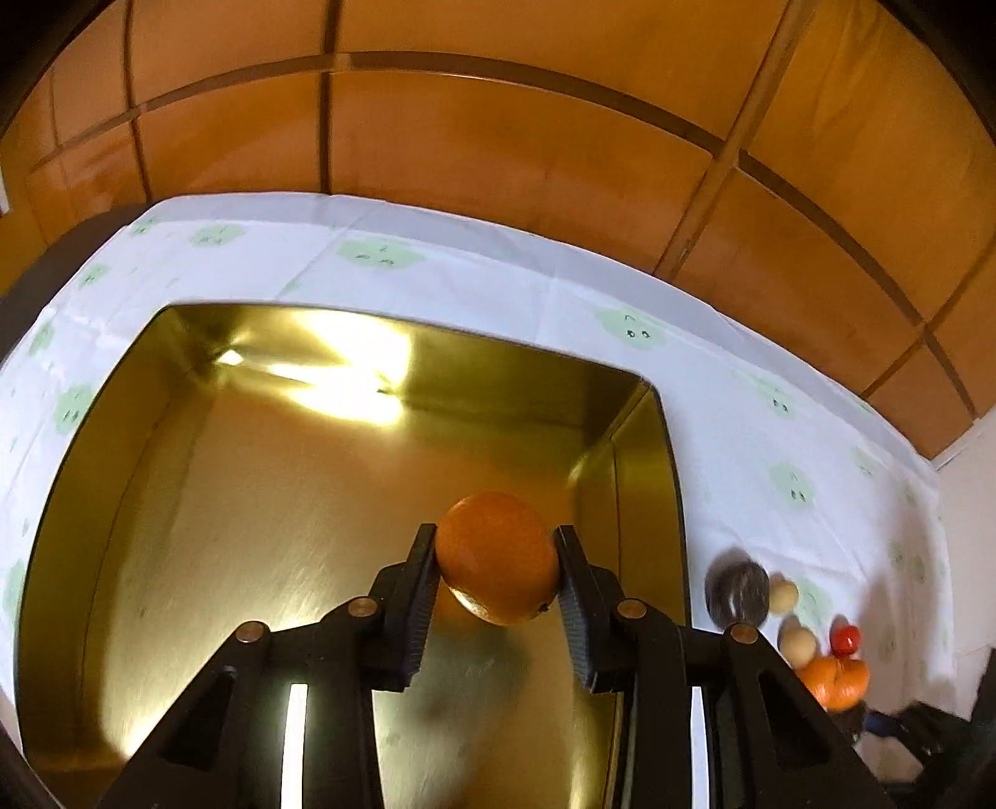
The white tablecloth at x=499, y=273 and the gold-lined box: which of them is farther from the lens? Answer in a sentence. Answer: It would be the white tablecloth.
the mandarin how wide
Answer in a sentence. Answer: I'd estimate 34 mm.
